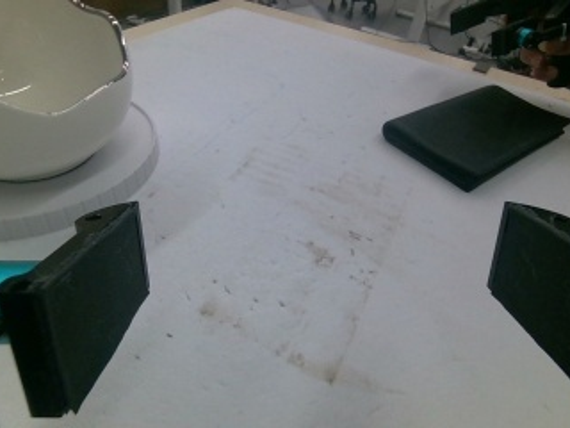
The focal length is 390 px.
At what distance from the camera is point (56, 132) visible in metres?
0.201

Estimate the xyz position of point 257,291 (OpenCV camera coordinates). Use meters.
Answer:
(-0.015, 0.042, 0.211)

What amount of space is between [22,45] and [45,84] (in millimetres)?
27

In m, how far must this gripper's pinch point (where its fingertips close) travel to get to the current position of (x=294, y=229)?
0.136

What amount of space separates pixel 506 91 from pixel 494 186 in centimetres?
17.0

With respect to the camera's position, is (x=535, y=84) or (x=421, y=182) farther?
(x=535, y=84)

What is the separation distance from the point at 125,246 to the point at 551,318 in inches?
3.72

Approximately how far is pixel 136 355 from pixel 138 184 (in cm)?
12.3

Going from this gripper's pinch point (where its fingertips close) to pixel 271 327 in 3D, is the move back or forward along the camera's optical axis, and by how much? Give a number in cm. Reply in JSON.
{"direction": "forward", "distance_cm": 8.2}

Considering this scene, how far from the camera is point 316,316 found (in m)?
0.203

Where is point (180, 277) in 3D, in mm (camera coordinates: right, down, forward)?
(-57, 35, 211)

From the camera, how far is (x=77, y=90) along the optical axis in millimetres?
270

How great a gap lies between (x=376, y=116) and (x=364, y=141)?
0.177 feet

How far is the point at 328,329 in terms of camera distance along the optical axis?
0.199m

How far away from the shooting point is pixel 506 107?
0.392 m

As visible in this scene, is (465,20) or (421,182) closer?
(421,182)

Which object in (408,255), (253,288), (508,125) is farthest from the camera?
(508,125)

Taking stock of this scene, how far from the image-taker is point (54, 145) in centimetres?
20.6

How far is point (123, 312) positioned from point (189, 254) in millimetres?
138

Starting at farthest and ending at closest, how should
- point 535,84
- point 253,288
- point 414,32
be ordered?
point 414,32 > point 535,84 > point 253,288

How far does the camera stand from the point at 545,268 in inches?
3.25

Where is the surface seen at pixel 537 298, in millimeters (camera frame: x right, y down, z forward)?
(56, 19, 85)

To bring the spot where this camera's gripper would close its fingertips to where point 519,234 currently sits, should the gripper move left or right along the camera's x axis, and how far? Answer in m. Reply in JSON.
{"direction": "right", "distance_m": 0.047}

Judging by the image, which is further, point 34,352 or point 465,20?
point 465,20

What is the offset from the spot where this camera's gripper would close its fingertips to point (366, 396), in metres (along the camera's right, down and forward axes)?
(0.028, 0.075, 0.061)

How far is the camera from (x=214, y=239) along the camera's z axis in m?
0.235

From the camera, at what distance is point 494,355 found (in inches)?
7.82
